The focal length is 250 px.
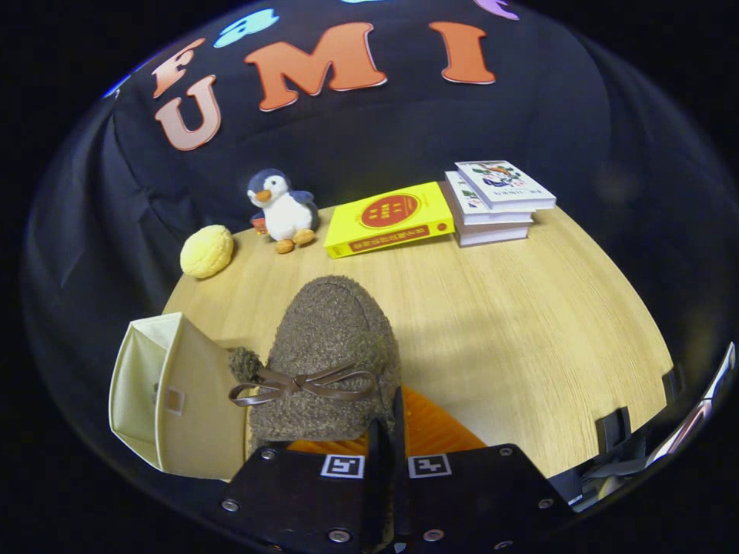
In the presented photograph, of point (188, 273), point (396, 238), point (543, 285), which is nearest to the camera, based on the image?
point (543, 285)

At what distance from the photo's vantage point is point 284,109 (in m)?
0.528

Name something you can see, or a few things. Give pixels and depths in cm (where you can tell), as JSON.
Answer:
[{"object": "storage box", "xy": [170, 392]}, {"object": "small fuzzy pompom", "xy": [244, 363]}, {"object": "yellow book", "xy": [389, 219], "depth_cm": 49.7}, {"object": "penguin plush toy", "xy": [282, 208], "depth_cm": 54.8}, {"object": "brown fuzzy shoe", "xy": [328, 361], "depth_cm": 12.5}, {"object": "thin brown ribbon bow", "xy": [301, 382], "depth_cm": 11.3}]

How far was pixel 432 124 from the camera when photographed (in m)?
0.554

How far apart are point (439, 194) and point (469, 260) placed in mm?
187

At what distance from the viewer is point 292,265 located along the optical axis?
1.787ft

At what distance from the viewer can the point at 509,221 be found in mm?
430

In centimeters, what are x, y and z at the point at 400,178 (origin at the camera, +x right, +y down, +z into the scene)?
(8.9, -33.7, 69.8)

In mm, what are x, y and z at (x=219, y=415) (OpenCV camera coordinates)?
(-204, 205, 242)

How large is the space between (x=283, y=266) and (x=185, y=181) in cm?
68.4

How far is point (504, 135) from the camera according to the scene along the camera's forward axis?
0.541 metres

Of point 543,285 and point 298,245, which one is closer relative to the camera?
point 543,285

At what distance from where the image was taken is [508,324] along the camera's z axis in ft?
1.085

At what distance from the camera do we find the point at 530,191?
1.390 ft

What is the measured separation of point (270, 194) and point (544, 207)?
597 millimetres

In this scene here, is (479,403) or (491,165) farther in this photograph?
(491,165)

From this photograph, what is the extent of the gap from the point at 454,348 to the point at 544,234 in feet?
1.183

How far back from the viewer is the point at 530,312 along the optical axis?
33.2 centimetres
